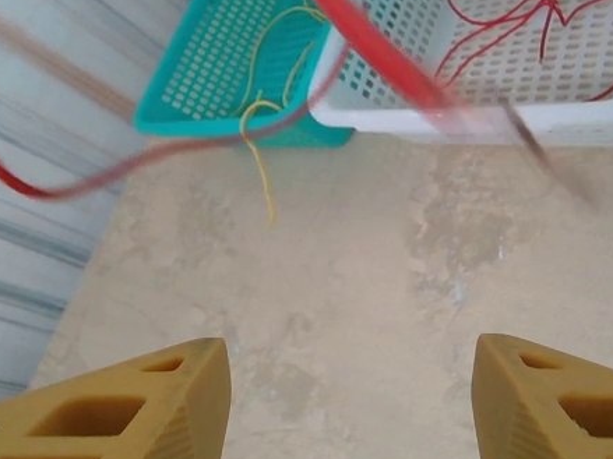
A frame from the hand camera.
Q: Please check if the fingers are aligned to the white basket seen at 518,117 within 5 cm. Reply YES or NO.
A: NO
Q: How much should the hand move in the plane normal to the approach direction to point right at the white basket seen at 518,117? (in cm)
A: right 9.6 cm, then down 4.7 cm
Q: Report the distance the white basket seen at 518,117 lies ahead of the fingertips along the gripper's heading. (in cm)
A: 22.8 cm
